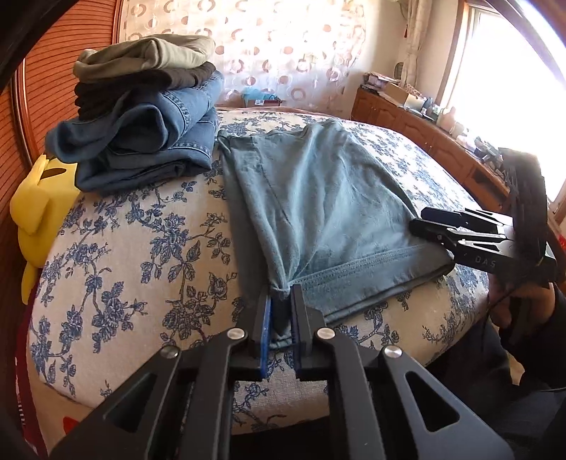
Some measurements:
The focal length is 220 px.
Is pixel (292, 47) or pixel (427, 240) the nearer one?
pixel (427, 240)
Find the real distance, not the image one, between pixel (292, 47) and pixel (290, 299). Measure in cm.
219.0
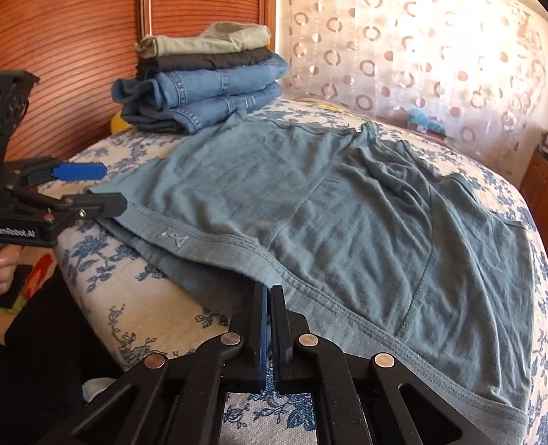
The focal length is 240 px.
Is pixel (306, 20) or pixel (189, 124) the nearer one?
pixel (189, 124)
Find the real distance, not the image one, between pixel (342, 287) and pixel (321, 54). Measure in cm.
222.9
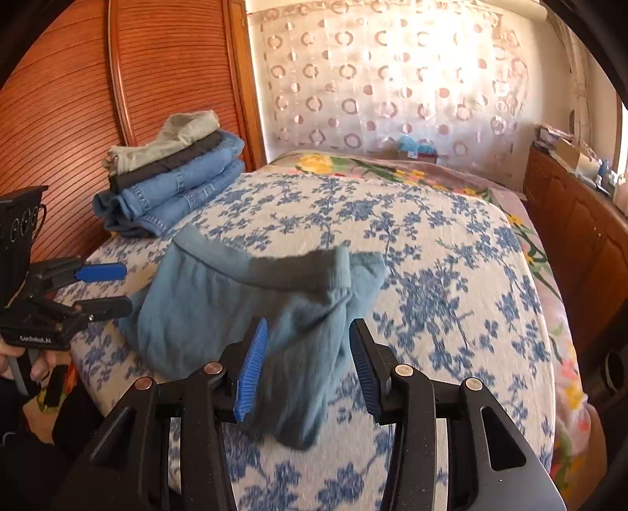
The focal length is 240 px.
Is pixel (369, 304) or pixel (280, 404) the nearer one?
pixel (280, 404)
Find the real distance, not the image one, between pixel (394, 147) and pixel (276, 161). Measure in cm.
106.5
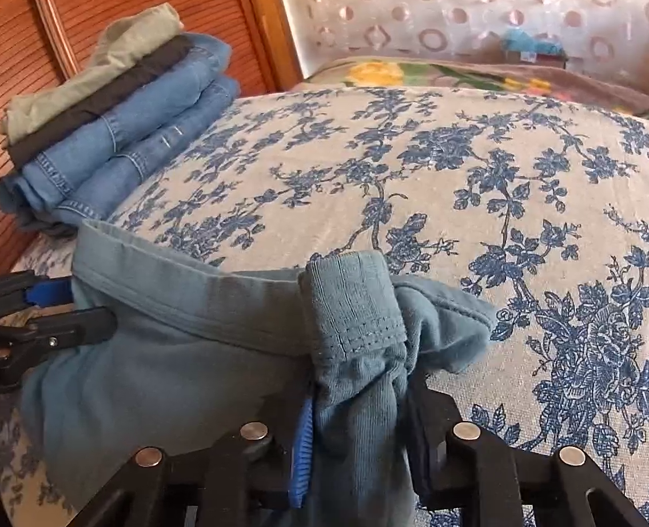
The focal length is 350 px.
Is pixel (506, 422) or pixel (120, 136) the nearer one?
pixel (506, 422)
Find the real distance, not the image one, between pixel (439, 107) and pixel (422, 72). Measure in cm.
95.9
